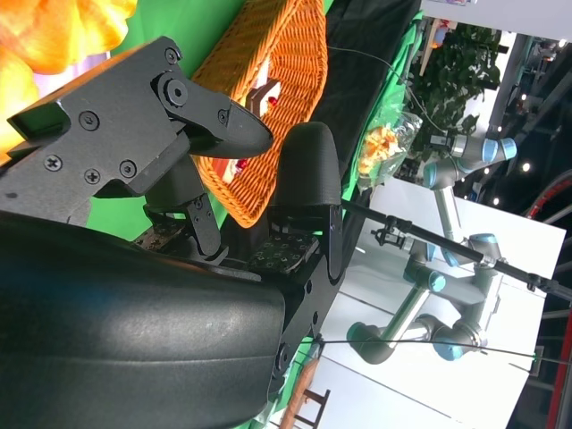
Checking: how far is the point at (483, 298) from my camera right now?
A: 1.43 metres
B: 1.00 metres
A
The basket @ (268, 98) vs the point at (546, 388), which is nearer the lens?
A: the basket @ (268, 98)
B: the point at (546, 388)
A
Given 1 metre, is the point at (475, 15) nearer the camera than that?
A: Yes
B: No
B
depth from camera for the point at (106, 155)
A: 0.09 metres
B: 0.06 metres
C: 0.14 metres
A
how far away is the point at (507, 407) from the camera in this shot
A: 1.51 metres
B: 0.87 metres
C: 0.50 metres
A
Nearer to camera: the point at (555, 34), or the point at (450, 319)?
A: the point at (555, 34)
B: the point at (450, 319)
B
How far do you reckon the point at (450, 319) is from the basket @ (268, 98)?
A: 2.48 metres
B: 1.36 metres
B
